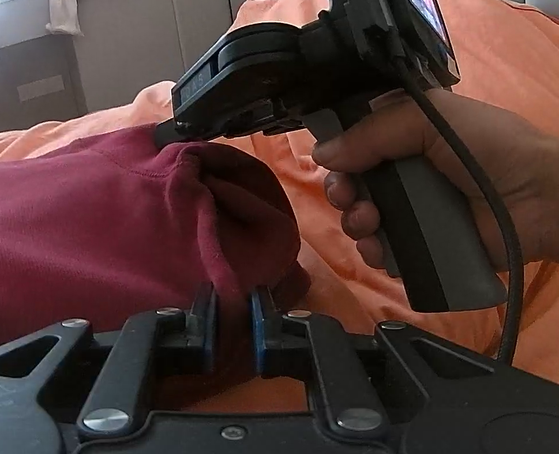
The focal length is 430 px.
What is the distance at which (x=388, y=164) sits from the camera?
6.92 inches

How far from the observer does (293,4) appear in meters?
0.708

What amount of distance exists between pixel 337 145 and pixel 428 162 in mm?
40

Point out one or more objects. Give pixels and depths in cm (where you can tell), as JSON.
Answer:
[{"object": "dark red garment", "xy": [16, 233]}, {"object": "orange bedspread", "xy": [352, 284]}, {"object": "orange pillow mound", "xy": [517, 42], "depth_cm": 42.3}]

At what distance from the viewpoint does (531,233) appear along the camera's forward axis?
0.512ft

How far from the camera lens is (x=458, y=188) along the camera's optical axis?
168mm

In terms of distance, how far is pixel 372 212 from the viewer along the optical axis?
0.181m

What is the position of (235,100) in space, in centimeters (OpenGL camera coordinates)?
(-2.0, 5.7, -19.0)

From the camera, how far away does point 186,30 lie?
1.796 m

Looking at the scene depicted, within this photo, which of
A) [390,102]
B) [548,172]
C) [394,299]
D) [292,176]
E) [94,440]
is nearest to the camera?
[94,440]

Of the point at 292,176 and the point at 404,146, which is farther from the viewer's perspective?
the point at 292,176

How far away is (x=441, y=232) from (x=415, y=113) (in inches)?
1.88

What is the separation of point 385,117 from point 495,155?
0.048m

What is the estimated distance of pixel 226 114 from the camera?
0.201m

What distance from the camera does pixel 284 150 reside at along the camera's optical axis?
1.327 ft

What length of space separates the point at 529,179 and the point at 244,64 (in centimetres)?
12.4

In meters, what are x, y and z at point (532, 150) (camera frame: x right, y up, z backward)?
(0.100, 0.028, -0.146)

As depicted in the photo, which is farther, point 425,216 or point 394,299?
point 394,299
